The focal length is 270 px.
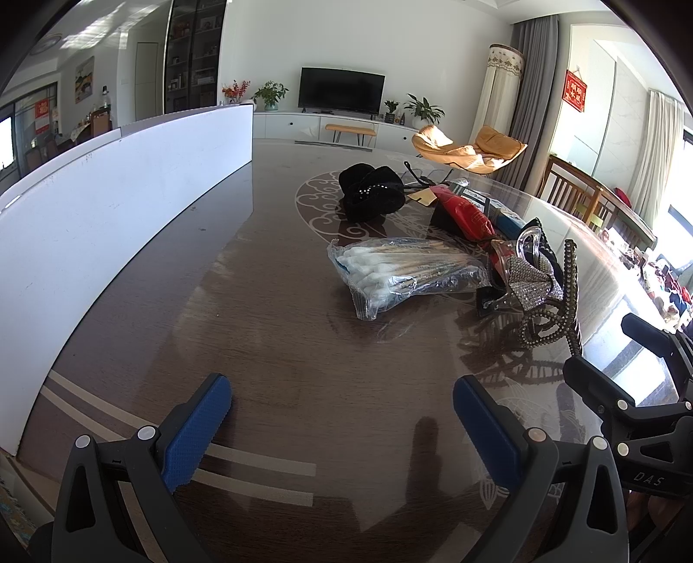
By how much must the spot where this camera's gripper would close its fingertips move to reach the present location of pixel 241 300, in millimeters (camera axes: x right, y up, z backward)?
(-55, 35, -13)

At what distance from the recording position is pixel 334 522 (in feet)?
0.230

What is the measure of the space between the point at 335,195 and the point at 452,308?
17.9 centimetres

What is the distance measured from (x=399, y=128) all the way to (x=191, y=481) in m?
2.969

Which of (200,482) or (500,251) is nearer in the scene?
(200,482)

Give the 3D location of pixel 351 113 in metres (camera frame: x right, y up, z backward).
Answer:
(0.123, 2.050, -2.374)

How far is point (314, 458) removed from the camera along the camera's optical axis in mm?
89

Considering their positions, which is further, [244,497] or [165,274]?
[165,274]

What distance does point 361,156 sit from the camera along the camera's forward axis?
0.440 m

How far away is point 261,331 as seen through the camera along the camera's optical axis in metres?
0.130

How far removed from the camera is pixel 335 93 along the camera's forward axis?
2.196 meters

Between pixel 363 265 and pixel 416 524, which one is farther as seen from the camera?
pixel 363 265

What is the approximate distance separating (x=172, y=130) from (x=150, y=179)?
0.047m

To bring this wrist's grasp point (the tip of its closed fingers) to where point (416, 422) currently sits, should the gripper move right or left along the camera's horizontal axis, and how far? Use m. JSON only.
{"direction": "right", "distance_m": 0.033}

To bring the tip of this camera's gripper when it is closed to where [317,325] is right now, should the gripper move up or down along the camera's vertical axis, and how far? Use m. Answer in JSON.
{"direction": "up", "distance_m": 0.022}

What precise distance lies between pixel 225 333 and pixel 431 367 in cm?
10.6

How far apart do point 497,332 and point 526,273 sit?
43 mm

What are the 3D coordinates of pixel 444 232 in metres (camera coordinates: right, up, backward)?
(0.103, 0.068, -0.243)

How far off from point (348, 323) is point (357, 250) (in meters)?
0.045

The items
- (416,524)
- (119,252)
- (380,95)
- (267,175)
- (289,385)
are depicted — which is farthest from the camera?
(380,95)

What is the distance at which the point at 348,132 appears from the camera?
87.28 inches

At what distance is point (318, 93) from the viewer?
7.225 feet

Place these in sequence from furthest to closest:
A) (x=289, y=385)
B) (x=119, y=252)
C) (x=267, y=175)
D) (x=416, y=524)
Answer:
(x=267, y=175)
(x=119, y=252)
(x=289, y=385)
(x=416, y=524)

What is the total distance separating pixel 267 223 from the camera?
211 mm

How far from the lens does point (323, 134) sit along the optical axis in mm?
2387

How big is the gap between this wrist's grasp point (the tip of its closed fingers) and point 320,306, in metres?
0.038

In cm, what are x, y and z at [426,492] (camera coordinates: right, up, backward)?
(3.4, -7.5, -8.1)
